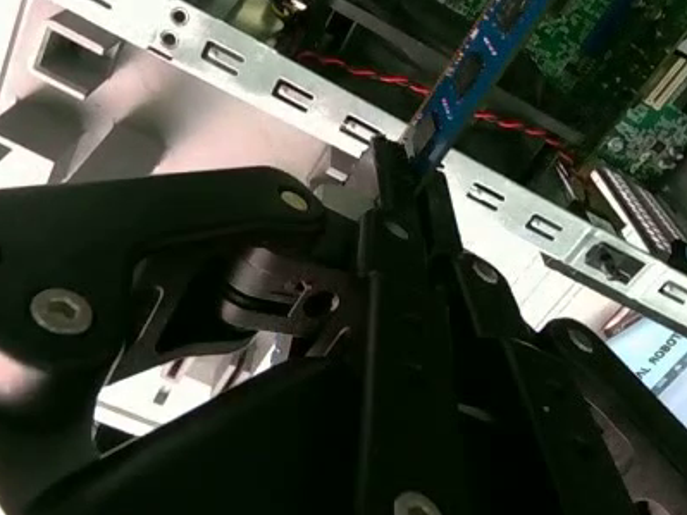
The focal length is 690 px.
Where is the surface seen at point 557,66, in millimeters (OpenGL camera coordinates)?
(109, 97, -342)

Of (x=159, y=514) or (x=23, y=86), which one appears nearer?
(x=159, y=514)

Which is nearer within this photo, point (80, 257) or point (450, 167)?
point (80, 257)

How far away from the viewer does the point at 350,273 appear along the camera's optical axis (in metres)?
0.114

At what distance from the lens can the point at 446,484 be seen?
0.073 metres

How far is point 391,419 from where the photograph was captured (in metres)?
0.078

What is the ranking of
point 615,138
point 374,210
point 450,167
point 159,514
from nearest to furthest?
point 159,514
point 374,210
point 450,167
point 615,138

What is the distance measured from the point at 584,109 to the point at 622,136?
0.065 metres

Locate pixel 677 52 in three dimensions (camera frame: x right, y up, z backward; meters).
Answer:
(0.136, 0.083, -0.272)

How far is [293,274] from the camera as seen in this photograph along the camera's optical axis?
111mm

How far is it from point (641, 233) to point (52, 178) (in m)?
0.292

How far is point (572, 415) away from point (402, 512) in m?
0.035

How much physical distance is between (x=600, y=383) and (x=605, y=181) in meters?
0.248

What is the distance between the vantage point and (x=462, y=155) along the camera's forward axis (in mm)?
201

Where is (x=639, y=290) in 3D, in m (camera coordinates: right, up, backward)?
(0.098, -0.011, -0.225)

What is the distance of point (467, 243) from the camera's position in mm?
410

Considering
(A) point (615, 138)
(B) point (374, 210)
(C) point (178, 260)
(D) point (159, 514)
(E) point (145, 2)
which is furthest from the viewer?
(A) point (615, 138)

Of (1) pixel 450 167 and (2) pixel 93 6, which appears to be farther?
(1) pixel 450 167

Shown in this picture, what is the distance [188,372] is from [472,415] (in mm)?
405

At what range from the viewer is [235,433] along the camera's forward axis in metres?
0.076

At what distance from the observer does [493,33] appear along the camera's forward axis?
14.5cm

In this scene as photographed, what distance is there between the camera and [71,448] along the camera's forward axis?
0.074m

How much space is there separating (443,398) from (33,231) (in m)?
0.054
